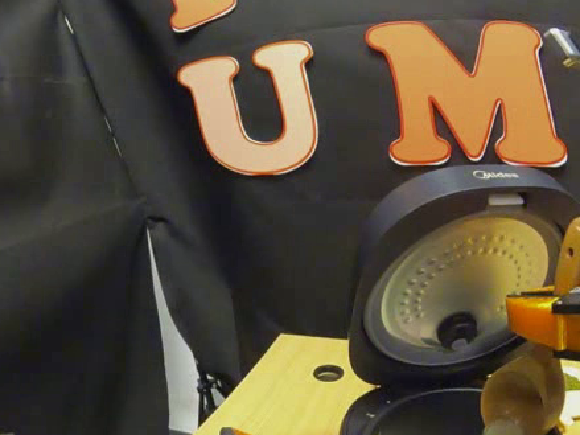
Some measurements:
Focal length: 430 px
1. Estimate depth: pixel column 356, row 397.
69.1 cm, roughly.
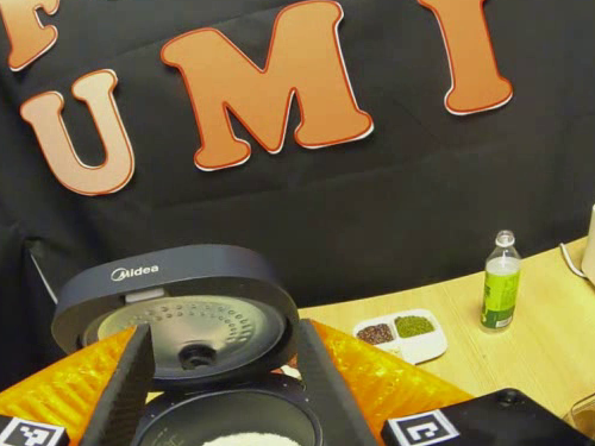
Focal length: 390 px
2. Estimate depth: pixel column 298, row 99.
69.4 cm, roughly.
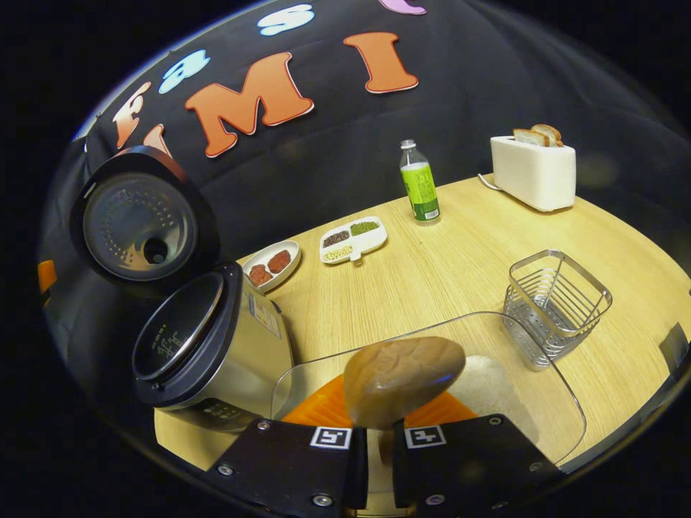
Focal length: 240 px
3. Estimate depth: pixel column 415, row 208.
46.4 cm, roughly.
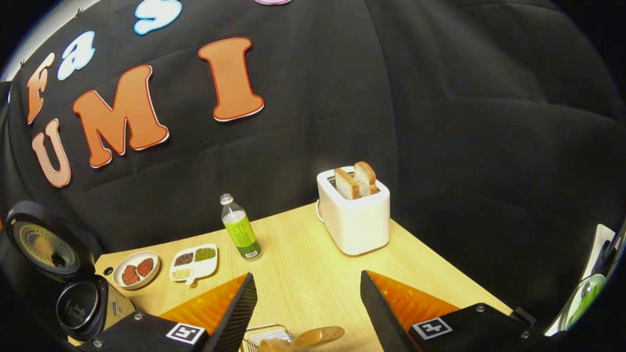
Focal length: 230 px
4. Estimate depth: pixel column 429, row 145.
68.5 cm, roughly.
